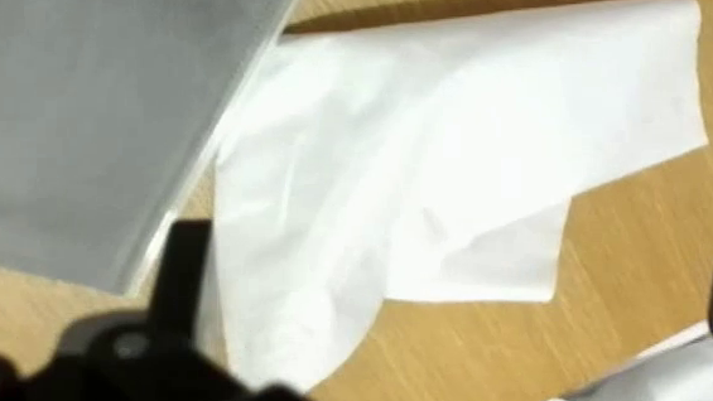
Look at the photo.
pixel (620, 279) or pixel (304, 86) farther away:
pixel (620, 279)
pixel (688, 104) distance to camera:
31 cm
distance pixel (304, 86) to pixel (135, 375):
18 cm
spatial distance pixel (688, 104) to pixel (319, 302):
14 cm
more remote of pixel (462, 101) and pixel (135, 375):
pixel (462, 101)
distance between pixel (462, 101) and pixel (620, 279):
10 cm
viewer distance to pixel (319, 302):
30 cm
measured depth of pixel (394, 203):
30 cm
